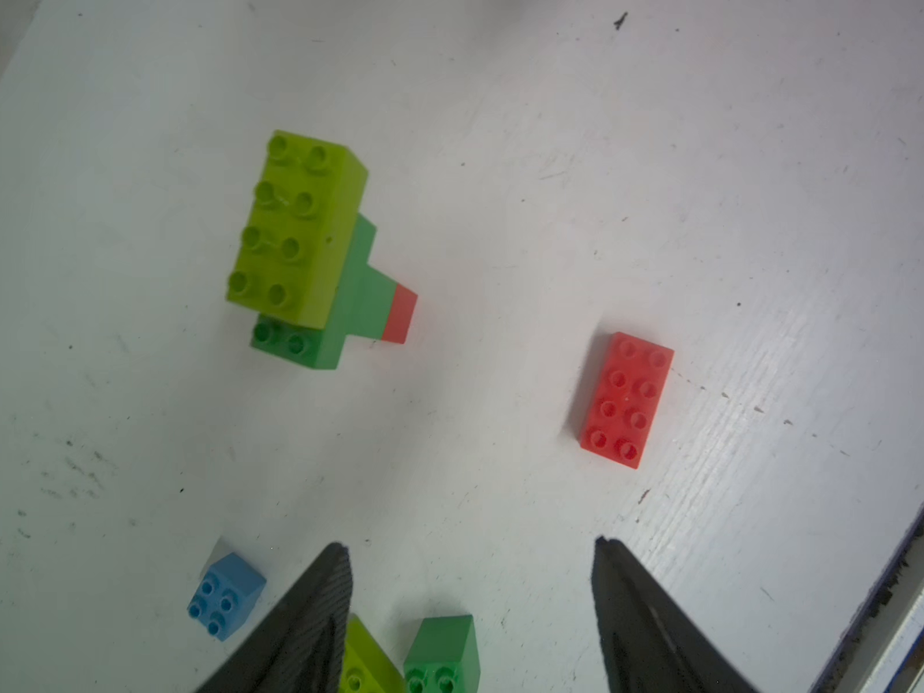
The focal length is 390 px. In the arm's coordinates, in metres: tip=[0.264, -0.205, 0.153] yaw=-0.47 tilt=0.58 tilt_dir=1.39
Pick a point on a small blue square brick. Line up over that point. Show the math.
Small blue square brick: pixel (230, 588)
Going straight down, the gripper lands at: (521, 451)
Error right in the image ~ -0.181 m
Error up in the image ~ -0.079 m
Image right, in the arm's axes = (cos(yaw), sin(yaw)) = (cos(-0.47), sin(-0.47)) = (0.892, -0.453)
Image up, in the arm's axes = (-sin(yaw), cos(yaw)) = (0.453, 0.892)
Move = error right * image right + error up * image up = -0.181 * (0.892, -0.453) + (-0.079) * (0.453, 0.892) = (-0.197, 0.012) m
Target = tip + move = (0.264, -0.205) + (-0.197, 0.012) = (0.067, -0.193) m
Distance to move = sqrt((-0.197)**2 + 0.012**2) = 0.197 m
Lined up to begin with (within 0.02 m)? 0.197 >= 0.02, so no
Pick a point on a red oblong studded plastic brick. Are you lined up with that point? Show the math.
Red oblong studded plastic brick: pixel (639, 362)
Going straight down, the gripper lands at: (521, 451)
Error right in the image ~ 0.066 m
Error up in the image ~ 0.049 m
Image right, in the arm's axes = (cos(yaw), sin(yaw)) = (cos(-0.47), sin(-0.47)) = (0.892, -0.453)
Image up, in the arm's axes = (-sin(yaw), cos(yaw)) = (0.453, 0.892)
Move = error right * image right + error up * image up = 0.066 * (0.892, -0.453) + 0.049 * (0.453, 0.892) = (0.081, 0.014) m
Target = tip + move = (0.264, -0.205) + (0.081, 0.014) = (0.345, -0.191) m
Distance to move = sqrt(0.081**2 + 0.014**2) = 0.082 m
Lined up (within 0.02 m)? 0.082 >= 0.02, so no
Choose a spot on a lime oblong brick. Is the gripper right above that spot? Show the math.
Lime oblong brick: pixel (295, 237)
Going straight down, the gripper lands at: (521, 451)
Error right in the image ~ -0.070 m
Error up in the image ~ 0.090 m
Image right, in the arm's axes = (cos(yaw), sin(yaw)) = (cos(-0.47), sin(-0.47)) = (0.892, -0.453)
Image up, in the arm's axes = (-sin(yaw), cos(yaw)) = (0.453, 0.892)
Move = error right * image right + error up * image up = -0.070 * (0.892, -0.453) + 0.090 * (0.453, 0.892) = (-0.022, 0.112) m
Target = tip + move = (0.264, -0.205) + (-0.022, 0.112) = (0.242, -0.093) m
Distance to move = sqrt((-0.022)**2 + 0.112**2) = 0.114 m
Lined up (within 0.02 m)? 0.114 >= 0.02, so no
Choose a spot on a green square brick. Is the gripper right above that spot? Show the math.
Green square brick: pixel (442, 660)
Going straight down, the gripper lands at: (521, 451)
Error right in the image ~ -0.040 m
Error up in the image ~ -0.096 m
Image right, in the arm's axes = (cos(yaw), sin(yaw)) = (cos(-0.47), sin(-0.47)) = (0.892, -0.453)
Image up, in the arm's axes = (-sin(yaw), cos(yaw)) = (0.453, 0.892)
Move = error right * image right + error up * image up = -0.040 * (0.892, -0.453) + (-0.096) * (0.453, 0.892) = (-0.079, -0.068) m
Target = tip + move = (0.264, -0.205) + (-0.079, -0.068) = (0.185, -0.273) m
Distance to move = sqrt((-0.079)**2 + (-0.068)**2) = 0.104 m
Lined up (within 0.02 m)? 0.104 >= 0.02, so no
